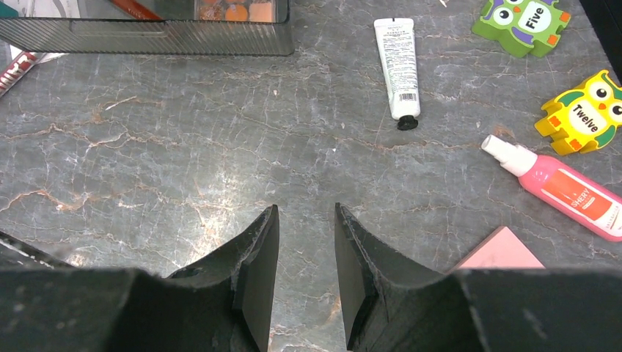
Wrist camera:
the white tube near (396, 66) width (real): 2.9 cm.
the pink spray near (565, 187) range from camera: 24.5 cm.
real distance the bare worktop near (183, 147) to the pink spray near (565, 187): 32.7 cm.
